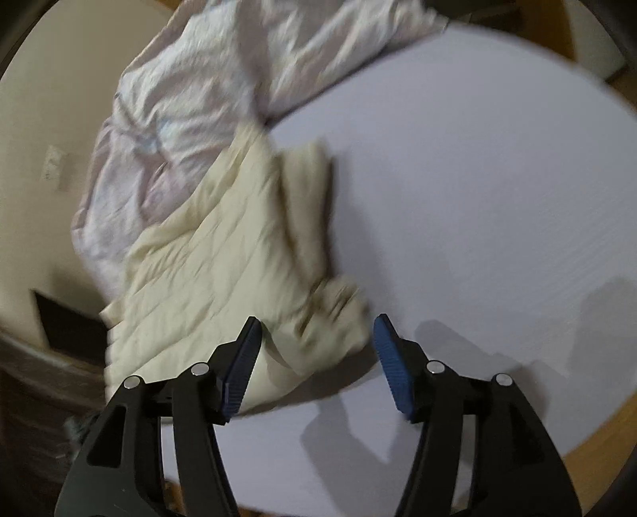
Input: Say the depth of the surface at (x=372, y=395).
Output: 14.3 centimeters
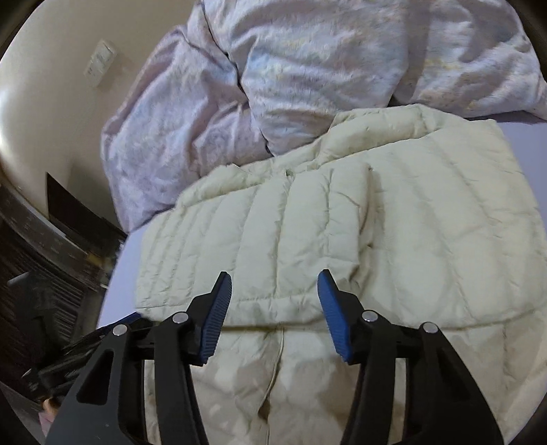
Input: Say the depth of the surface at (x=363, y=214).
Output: 15.2 centimeters
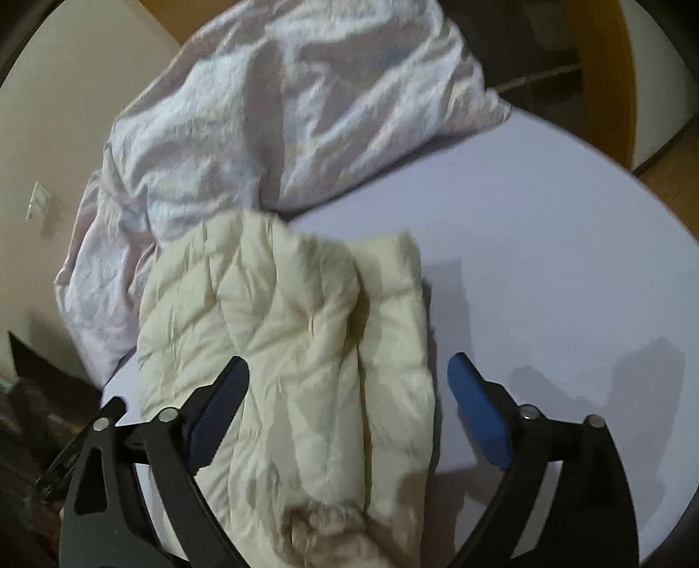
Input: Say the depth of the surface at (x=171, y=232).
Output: 35.0 centimeters
